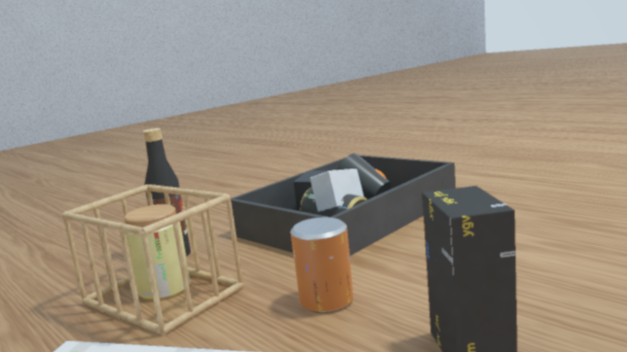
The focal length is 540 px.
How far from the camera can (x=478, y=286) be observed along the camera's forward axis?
53.3 cm

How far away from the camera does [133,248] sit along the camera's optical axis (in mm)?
779

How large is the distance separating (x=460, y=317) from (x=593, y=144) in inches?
42.83

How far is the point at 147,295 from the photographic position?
0.79m

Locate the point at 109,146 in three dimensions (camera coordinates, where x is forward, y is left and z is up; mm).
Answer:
(2342, 897, 130)

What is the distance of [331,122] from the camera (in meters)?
2.30

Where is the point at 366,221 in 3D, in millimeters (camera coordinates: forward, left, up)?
(912, -88, -76)

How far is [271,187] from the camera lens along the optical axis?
1.09 meters

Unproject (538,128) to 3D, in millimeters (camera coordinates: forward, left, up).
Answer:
(1698, -686, 144)

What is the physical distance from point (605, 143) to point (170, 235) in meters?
1.17

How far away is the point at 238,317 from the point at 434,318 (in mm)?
262

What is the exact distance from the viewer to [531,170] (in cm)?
126.2

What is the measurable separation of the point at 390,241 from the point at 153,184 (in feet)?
1.37

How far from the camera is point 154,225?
0.67 m

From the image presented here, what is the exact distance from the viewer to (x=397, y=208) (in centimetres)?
97.6

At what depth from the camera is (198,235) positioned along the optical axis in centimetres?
106.4
